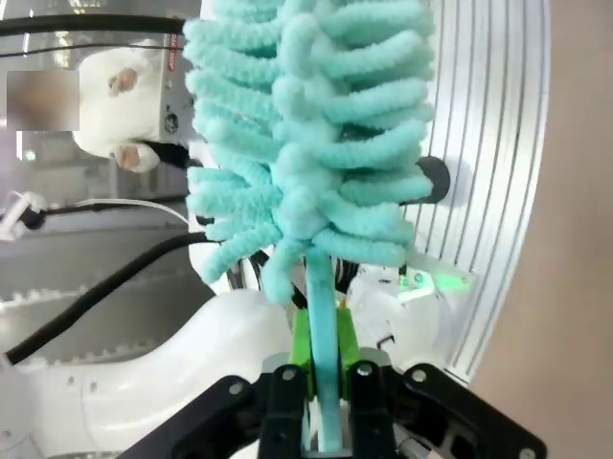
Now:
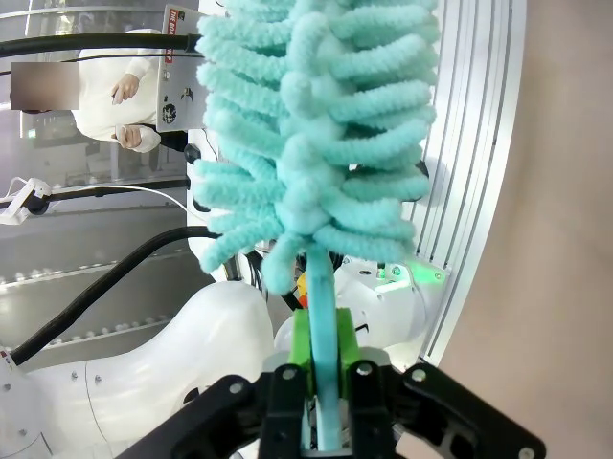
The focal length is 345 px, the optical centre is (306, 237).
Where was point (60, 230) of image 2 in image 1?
[58, 249]
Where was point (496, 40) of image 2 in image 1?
[513, 33]
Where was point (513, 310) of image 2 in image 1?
[557, 307]
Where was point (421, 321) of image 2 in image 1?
[448, 330]
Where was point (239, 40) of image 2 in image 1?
moved
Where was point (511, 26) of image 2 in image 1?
[527, 18]
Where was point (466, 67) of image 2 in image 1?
[484, 61]
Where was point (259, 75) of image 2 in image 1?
moved
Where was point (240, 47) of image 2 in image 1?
moved
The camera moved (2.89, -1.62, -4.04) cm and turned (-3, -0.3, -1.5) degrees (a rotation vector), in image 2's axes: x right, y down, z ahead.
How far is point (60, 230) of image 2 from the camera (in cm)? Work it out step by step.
In image 1: (58, 249)
Lens distortion: too large to triangulate
Depth: about 184.6 cm
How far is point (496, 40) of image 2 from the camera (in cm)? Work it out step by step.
In image 1: (513, 33)
Lens distortion: too large to triangulate
Depth: about 39.8 cm
